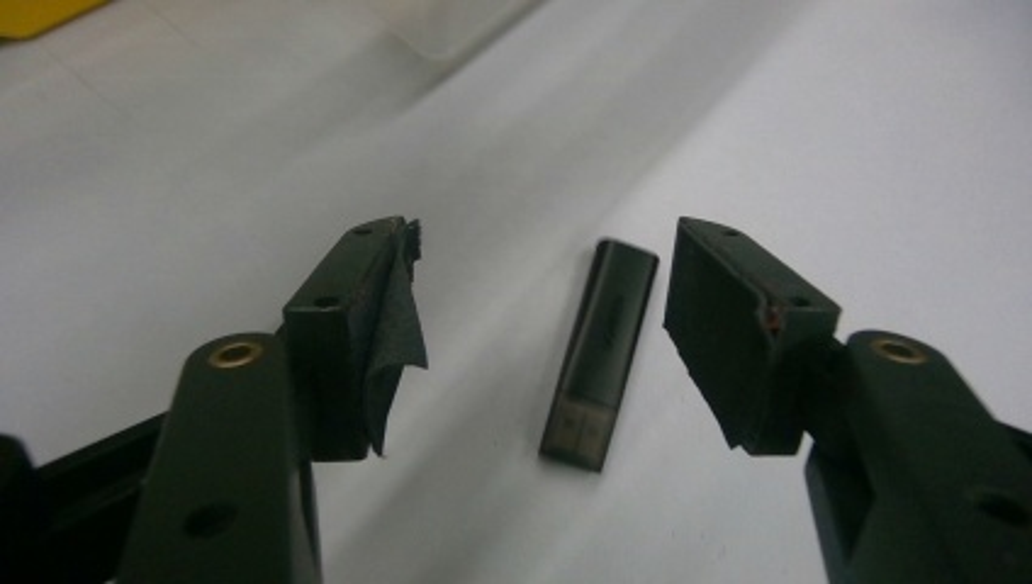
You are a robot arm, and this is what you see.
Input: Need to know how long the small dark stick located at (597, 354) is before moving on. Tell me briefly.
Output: I'd put the small dark stick located at (597, 354) at 60 millimeters.
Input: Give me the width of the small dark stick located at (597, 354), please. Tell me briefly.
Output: About 17 millimeters across.
